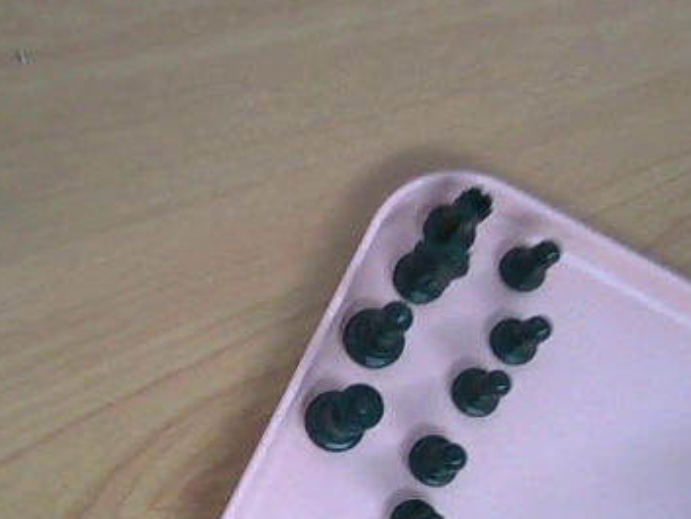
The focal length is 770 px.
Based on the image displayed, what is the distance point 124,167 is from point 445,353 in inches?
4.80

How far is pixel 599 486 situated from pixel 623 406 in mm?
28

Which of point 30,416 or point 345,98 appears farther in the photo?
point 345,98

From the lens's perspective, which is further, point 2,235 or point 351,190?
point 351,190

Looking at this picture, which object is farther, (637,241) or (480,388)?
(637,241)

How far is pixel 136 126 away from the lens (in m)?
0.257

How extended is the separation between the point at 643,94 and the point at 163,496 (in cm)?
22.9

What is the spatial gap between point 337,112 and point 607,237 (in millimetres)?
101

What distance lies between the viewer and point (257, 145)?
0.265 m

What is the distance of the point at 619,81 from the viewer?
1.006ft

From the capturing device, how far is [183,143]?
0.259m

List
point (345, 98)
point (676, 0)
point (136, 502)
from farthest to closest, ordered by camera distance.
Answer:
point (676, 0), point (345, 98), point (136, 502)

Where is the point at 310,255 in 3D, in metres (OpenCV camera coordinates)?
(-0.012, -0.001, 0.256)

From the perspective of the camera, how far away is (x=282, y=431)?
23.1 cm

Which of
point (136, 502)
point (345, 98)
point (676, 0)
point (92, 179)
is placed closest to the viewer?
point (136, 502)

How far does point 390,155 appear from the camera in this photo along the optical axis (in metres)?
0.275

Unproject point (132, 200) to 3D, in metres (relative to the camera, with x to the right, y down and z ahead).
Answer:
(-0.070, -0.019, 0.248)

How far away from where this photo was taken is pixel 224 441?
229mm

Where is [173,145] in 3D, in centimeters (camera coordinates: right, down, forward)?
(-5.8, -3.8, 25.8)

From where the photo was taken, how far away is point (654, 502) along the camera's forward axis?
252 millimetres

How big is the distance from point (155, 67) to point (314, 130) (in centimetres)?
5.9

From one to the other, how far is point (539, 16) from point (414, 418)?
165 millimetres

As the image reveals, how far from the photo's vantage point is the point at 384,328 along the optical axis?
223 millimetres
